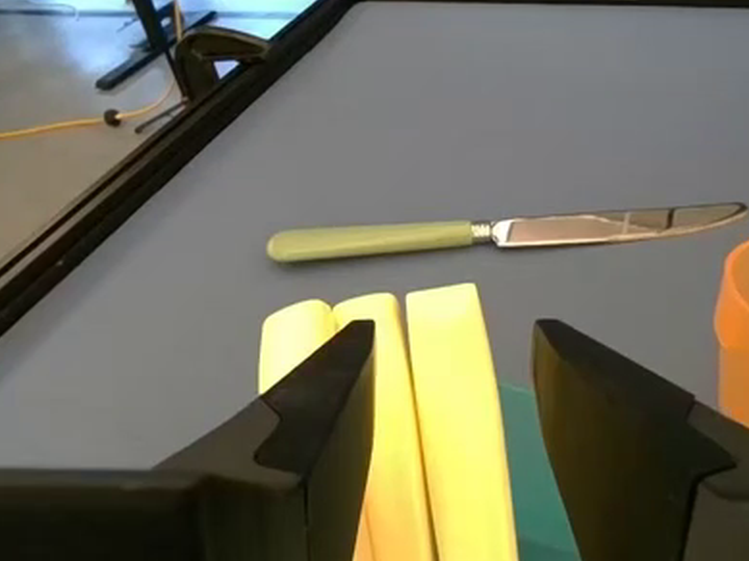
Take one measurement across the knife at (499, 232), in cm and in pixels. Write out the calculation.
True size ≈ 21.1 cm
Opposite edges: (268, 247), (738, 218)
Apparent size = √((738 - 268)² + (247 - 218)²) = 471 px
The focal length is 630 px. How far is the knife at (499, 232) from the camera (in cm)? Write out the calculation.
Distance = focal length · true size / apparent size = 630 · 21.1 / 471 = 28.2 cm
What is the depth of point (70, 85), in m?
2.672
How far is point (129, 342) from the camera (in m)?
0.272
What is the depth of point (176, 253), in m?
0.315
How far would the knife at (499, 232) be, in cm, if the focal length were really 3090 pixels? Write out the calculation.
Distance = focal length · true size / apparent size = 3090 · 21.1 / 471 = 138.4 cm
